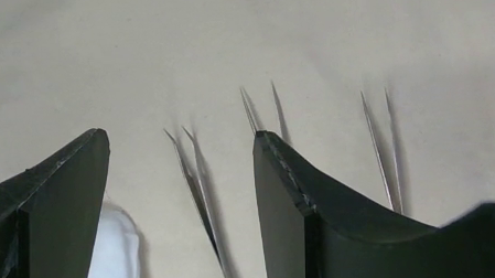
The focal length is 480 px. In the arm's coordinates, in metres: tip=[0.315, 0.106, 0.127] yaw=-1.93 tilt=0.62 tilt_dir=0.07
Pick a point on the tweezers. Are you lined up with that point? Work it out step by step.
Tweezers: pixel (195, 173)
Spot straight below the gripper: (251, 51)
Offset right in the picture ≈ -0.031 m
Offset up in the picture ≈ -0.078 m
Picture right, in the arm's axes = (cos(yaw), sin(yaw)) = (cos(-1.93), sin(-1.93)) = (-0.352, -0.936)
Picture up, in the arm's axes = (-sin(yaw), cos(yaw)) = (0.936, -0.352)
Move = offset right × picture right + offset up × picture up = -0.031 × (-0.352, -0.936) + (-0.078) × (0.936, -0.352) = (-0.062, 0.056) m
New position = tip + move = (0.315, 0.106) + (-0.062, 0.056) = (0.253, 0.162) m
Distance to move = √((-0.062)² + 0.056²) = 0.084 m
Lined up (within 0.02 m)? 0.084 ≥ 0.02, so no
